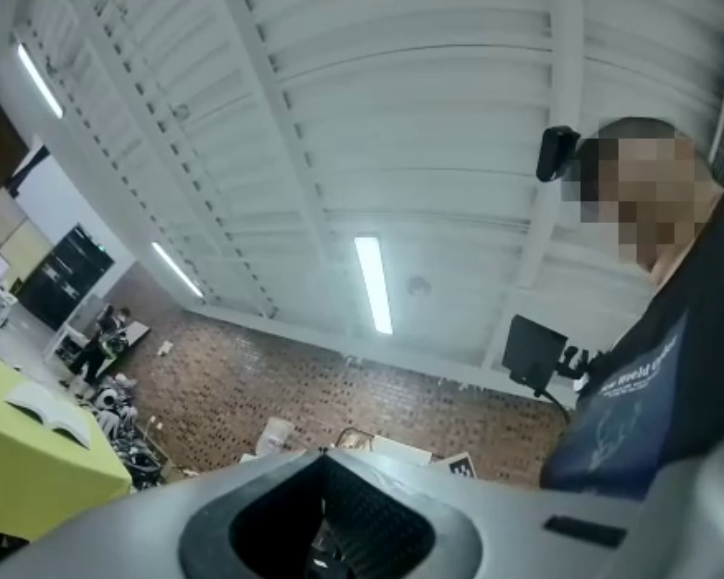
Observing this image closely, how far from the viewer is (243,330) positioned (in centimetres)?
368.9

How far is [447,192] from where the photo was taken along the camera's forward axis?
1735 mm

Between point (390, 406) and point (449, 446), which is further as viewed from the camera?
point (390, 406)

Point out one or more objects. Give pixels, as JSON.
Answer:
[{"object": "cloth", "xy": [2, 475]}, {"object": "book", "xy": [43, 413]}]

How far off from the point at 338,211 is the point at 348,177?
347 mm

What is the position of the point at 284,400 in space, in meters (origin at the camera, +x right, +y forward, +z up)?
(-0.932, 2.758, -1.357)

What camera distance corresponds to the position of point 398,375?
9.205 ft

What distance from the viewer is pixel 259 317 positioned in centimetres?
382.9

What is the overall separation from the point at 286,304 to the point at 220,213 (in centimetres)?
162.8

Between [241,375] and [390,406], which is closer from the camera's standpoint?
[390,406]

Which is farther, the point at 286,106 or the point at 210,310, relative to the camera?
the point at 210,310

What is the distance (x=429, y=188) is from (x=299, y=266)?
1.708m

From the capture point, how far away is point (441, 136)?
148.0 centimetres

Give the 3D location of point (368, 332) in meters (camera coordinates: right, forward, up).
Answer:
(0.093, 3.228, -0.556)

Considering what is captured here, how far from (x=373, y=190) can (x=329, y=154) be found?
1.411 ft

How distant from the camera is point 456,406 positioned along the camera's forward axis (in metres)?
2.453

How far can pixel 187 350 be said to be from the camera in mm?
3578

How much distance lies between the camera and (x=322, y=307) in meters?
3.349
